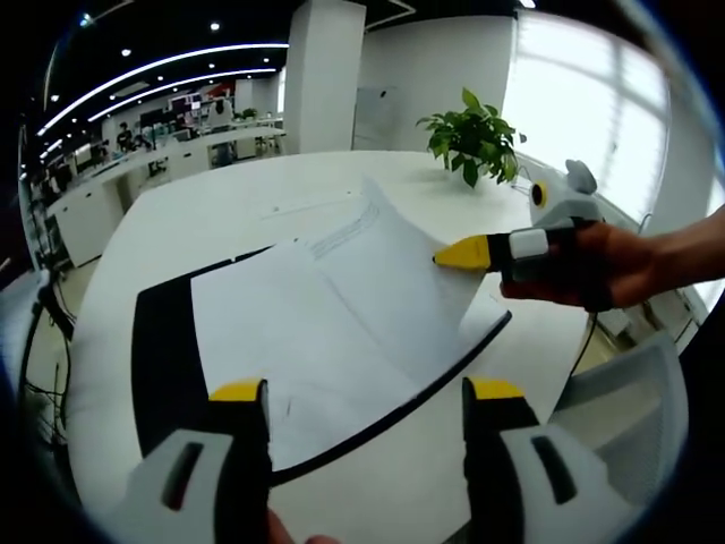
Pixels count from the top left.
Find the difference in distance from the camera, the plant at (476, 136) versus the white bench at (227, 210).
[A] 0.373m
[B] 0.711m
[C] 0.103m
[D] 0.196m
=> [D] 0.196m
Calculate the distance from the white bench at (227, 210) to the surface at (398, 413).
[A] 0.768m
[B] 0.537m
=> [B] 0.537m
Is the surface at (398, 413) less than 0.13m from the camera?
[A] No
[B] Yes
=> [A] No
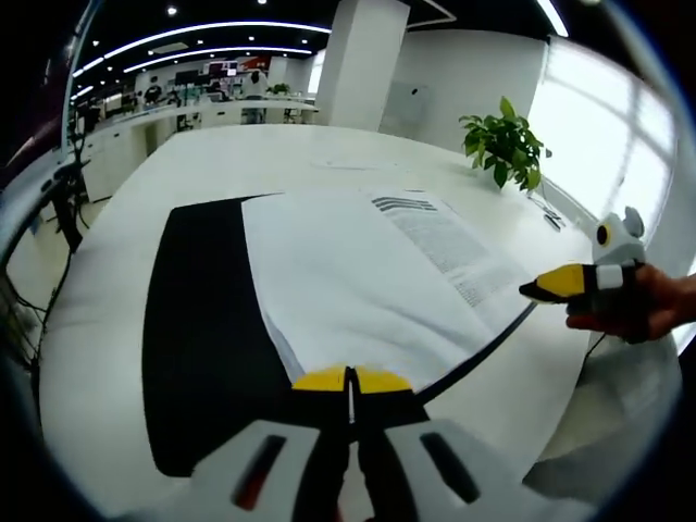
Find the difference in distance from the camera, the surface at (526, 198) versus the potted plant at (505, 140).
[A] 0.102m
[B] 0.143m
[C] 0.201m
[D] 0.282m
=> [D] 0.282m
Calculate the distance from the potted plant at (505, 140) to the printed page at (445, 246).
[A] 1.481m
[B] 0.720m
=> [B] 0.720m
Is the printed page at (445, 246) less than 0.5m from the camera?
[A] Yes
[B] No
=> [A] Yes
